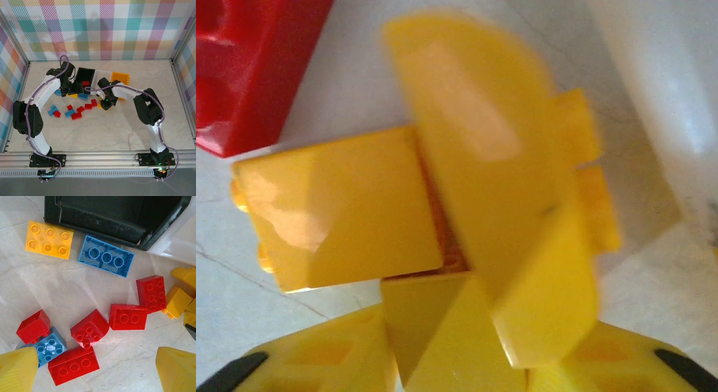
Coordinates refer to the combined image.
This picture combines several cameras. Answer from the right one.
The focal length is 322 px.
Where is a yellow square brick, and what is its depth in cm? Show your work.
Position in the image: (335, 212)
Edge pixels: (256, 232), (431, 195)
Apparent size = √((431 − 256)² + (232 − 195)²) = 179 px
True size ≈ 3.8 cm
Depth = focal length × true size / apparent size = 322 × 3.8 / 179 = 6.8 cm
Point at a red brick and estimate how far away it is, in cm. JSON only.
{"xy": [253, 66], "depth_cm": 5.5}
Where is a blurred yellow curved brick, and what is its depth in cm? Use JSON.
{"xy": [490, 188], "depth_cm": 5.8}
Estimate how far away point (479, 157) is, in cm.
5.7
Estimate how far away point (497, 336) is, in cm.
7.3
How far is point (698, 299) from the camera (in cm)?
9.0
